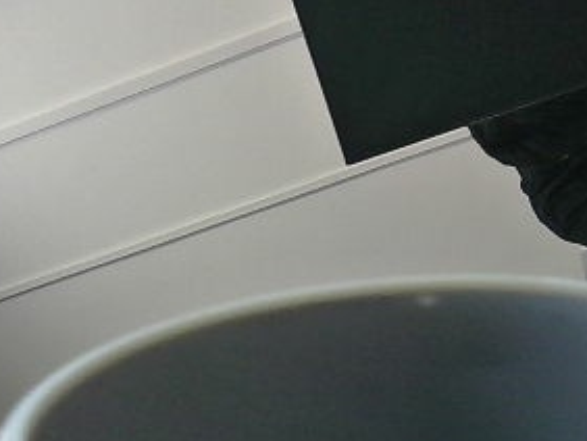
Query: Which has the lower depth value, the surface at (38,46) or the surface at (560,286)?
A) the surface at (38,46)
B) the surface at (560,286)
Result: B) the surface at (560,286)
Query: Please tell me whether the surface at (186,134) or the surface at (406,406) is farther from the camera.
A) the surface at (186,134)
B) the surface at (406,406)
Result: A) the surface at (186,134)
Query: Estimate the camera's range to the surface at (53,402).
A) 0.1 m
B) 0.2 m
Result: A) 0.1 m
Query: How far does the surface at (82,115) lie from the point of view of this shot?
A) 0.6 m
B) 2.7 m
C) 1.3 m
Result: B) 2.7 m
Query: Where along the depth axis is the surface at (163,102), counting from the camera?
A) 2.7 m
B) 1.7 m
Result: A) 2.7 m
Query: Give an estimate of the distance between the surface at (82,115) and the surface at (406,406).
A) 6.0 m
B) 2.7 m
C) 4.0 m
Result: B) 2.7 m
